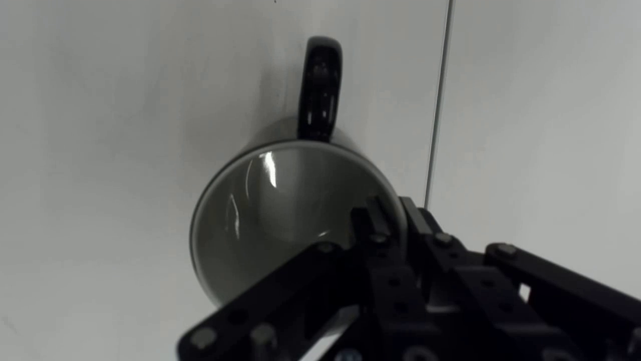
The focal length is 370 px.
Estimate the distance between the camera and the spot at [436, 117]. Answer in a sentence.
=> In this image, the depth of the spot at [436, 117] is roughly 25.5 centimeters.
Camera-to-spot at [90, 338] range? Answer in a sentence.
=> The range from the camera to the spot at [90, 338] is 23.7 centimeters.
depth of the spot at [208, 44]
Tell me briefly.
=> The depth at the spot at [208, 44] is 22.0 centimeters.
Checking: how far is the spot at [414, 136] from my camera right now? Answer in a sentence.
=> In camera coordinates, the spot at [414, 136] has a depth of 25.4 centimeters.
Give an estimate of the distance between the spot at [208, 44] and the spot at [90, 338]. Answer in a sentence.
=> The actual distance between the spot at [208, 44] and the spot at [90, 338] is close to 20.1 centimeters.
